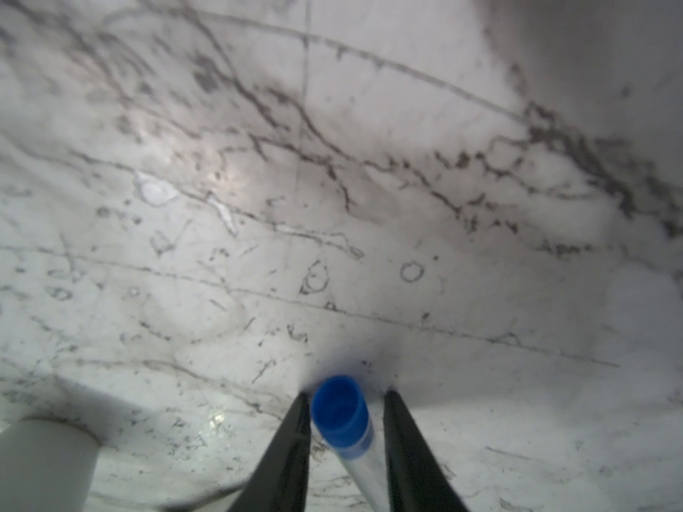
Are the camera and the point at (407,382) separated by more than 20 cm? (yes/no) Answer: No
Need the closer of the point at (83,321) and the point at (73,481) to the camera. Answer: The point at (83,321)
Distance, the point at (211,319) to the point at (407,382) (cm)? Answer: 6.1 cm
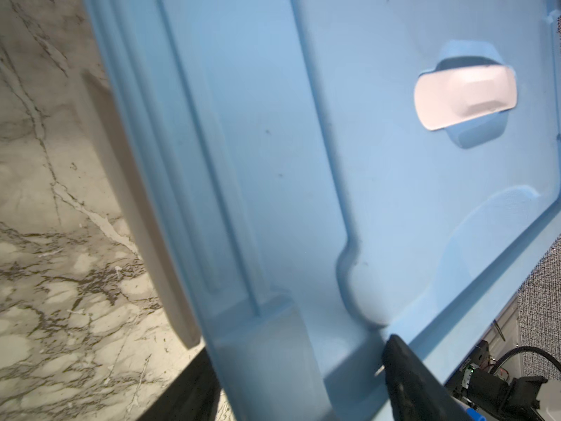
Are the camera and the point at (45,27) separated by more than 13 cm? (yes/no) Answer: Yes
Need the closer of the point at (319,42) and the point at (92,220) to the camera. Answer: The point at (319,42)
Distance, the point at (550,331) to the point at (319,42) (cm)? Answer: 89.8 cm
